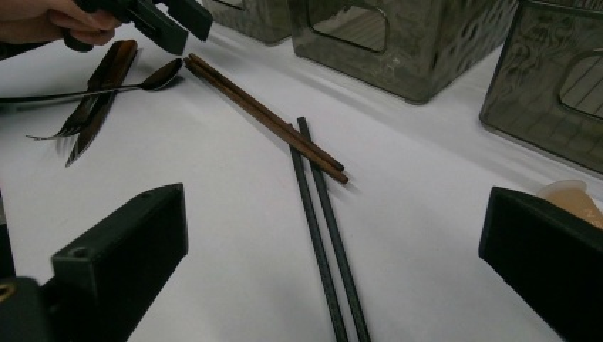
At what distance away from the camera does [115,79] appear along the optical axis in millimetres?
319

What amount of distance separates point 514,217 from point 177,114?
26.0 cm

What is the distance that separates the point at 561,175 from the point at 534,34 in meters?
0.078

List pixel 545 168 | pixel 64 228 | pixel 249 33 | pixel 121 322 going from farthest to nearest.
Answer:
1. pixel 249 33
2. pixel 64 228
3. pixel 545 168
4. pixel 121 322

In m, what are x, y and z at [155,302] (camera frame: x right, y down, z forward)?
(-0.074, 0.067, 0.157)

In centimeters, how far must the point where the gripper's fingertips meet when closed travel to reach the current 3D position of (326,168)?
8.2

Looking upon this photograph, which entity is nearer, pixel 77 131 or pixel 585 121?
pixel 585 121

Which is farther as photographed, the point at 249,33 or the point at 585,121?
the point at 249,33

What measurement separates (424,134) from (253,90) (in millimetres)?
152

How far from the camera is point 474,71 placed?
0.245 metres

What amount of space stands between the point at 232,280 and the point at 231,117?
5.57 inches

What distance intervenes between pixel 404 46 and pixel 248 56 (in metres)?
0.176

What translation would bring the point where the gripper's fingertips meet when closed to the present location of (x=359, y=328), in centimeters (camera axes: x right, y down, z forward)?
(1.6, 6.2, 2.1)

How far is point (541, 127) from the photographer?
0.174 m

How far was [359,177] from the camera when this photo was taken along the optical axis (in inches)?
7.54

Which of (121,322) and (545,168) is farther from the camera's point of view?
(545,168)

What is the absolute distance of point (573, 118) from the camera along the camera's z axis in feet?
0.521

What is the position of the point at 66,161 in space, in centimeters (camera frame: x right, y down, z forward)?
(-19.2, -0.7, 25.0)

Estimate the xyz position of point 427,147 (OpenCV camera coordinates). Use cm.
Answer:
(8.1, -1.5, 19.9)

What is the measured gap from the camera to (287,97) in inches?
10.33

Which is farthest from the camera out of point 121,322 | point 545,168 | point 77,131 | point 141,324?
point 77,131

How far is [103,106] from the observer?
293mm

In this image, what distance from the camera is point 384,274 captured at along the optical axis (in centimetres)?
14.9

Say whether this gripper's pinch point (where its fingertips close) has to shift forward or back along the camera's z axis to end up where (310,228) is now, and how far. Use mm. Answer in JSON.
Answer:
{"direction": "forward", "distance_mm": 58}

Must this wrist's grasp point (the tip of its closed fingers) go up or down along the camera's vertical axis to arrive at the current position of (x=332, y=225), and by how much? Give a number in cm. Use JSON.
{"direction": "down", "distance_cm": 2.3}

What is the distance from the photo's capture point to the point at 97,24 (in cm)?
26.3

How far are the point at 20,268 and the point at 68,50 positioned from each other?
349mm
